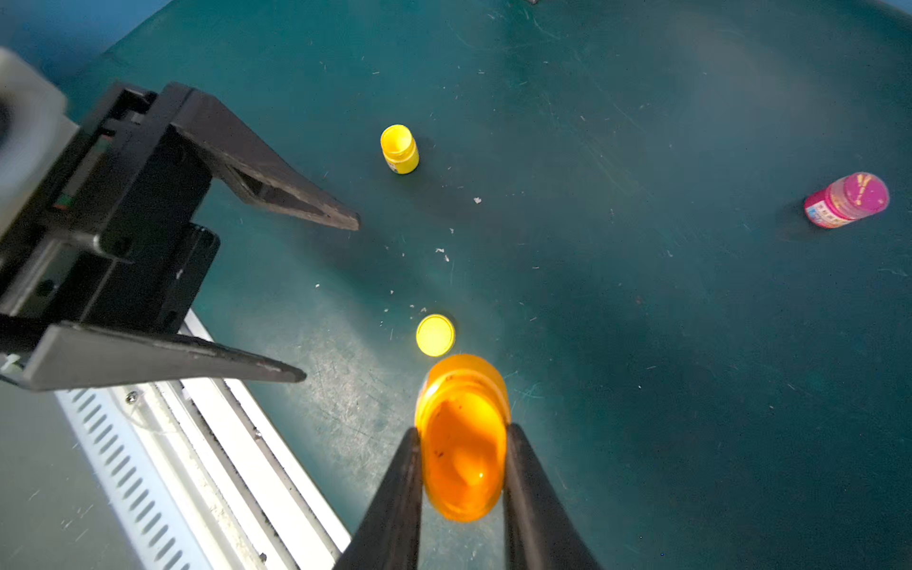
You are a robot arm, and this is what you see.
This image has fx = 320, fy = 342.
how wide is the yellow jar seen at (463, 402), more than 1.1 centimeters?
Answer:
Yes
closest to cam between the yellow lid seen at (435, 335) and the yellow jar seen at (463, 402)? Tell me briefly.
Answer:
It looks like the yellow jar is nearer.
